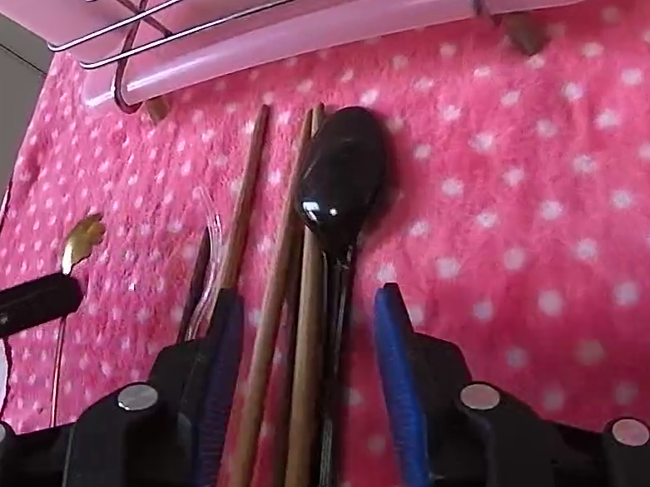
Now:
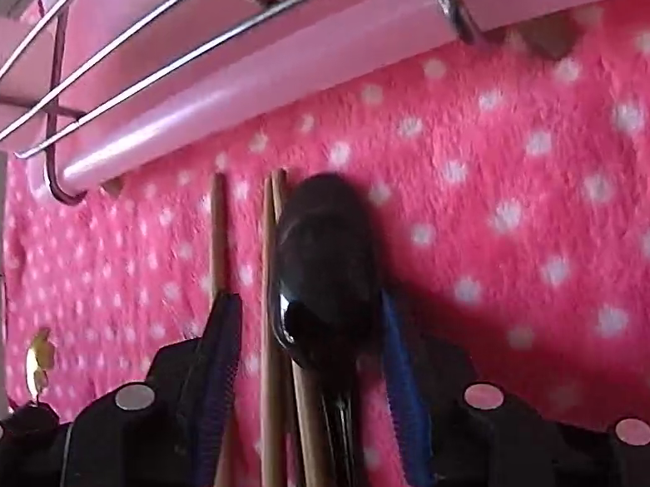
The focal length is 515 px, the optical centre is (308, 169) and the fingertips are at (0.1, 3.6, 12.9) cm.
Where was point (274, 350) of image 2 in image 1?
[290, 224]
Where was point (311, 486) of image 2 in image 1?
[300, 359]
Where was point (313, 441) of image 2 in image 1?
[309, 312]
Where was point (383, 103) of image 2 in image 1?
[407, 67]
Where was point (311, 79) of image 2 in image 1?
[360, 31]
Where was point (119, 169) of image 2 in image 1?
[180, 84]
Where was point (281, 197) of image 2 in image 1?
[318, 121]
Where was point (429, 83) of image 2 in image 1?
[442, 58]
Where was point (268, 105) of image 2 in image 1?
[320, 45]
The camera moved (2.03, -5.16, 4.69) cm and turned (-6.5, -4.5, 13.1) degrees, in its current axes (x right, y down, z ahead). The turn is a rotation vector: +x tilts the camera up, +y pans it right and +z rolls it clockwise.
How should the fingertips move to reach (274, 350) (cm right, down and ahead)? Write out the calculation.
Same point in image 1: (290, 224)
Lens distortion: small
With the camera's turn undone = (290, 224) rotated by (6.5, 4.5, -13.1) degrees = (336, 164)
Parallax in y = 164 - 350 = -186 px
Pixels from centre = 164 - 169 = -5 px
Depth = (focal length * move down - pixels from centre * move ahead) / parallax = (515 * (-5.16) - (-5) * 4.69) / (-186) = (-2657.4 - (-23.45)) / (-186) = -2633.95 / (-186) = 14.2 cm
Right of the camera ≈ -1.0 cm
Down from the camera ≈ 5.2 cm
From the fingertips = (right, down, depth) - fingertips = (-1.0, 5.2, 14.2) - (0.1, 3.6, 12.9) = (-1.1, 1.6, 1.3) cm
Is that point where the fingertips would close? no
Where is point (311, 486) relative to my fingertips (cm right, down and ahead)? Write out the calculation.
Same point in image 1: (300, 359)
Lens distortion: too large to triangulate
Depth by eye ≈ 11.9 cm
Right of the camera ≈ 0.1 cm
Down from the camera ≈ 8.5 cm
From the fingertips = (right, down, depth) - fingertips = (0.1, 8.5, 11.9) - (0.1, 3.6, 12.9) = (0.0, 4.9, -1.0) cm
Is that point where the fingertips would close? no
